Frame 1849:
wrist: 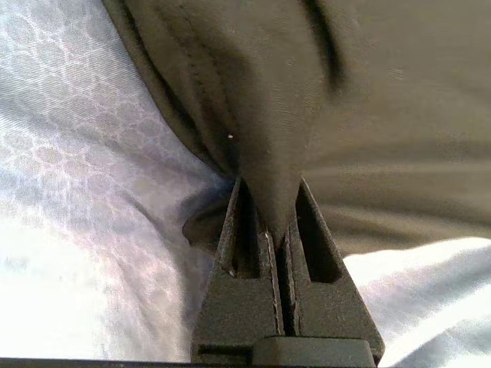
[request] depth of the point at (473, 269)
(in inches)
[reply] 8.0
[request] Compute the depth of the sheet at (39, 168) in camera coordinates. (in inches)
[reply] 4.2
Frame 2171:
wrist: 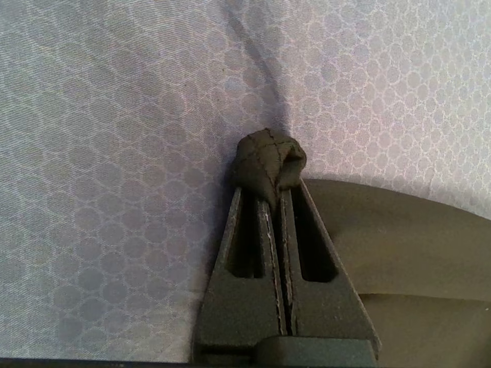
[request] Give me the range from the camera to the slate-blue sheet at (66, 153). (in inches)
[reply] 3.6
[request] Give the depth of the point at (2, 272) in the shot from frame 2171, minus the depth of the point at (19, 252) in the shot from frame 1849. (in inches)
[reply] -1.0
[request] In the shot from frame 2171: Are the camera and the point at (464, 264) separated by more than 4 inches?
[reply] yes
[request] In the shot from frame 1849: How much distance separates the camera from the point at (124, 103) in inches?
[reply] 4.3
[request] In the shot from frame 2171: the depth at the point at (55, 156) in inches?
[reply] 3.6
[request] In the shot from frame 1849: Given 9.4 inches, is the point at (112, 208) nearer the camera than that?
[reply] yes
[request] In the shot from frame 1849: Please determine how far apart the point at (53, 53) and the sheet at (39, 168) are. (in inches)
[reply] 1.4
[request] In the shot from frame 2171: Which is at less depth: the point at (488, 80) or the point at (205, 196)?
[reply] point at (205, 196)
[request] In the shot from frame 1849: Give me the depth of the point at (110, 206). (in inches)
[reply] 4.9
